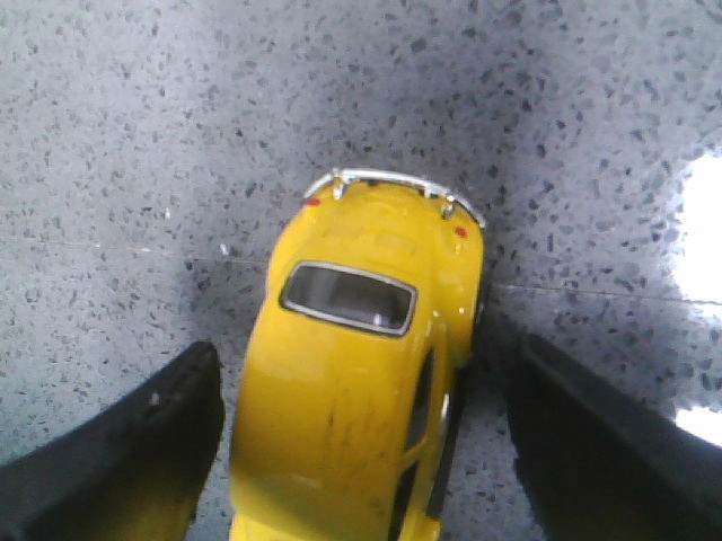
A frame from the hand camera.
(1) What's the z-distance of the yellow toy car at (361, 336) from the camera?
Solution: Close to 3.7 inches.
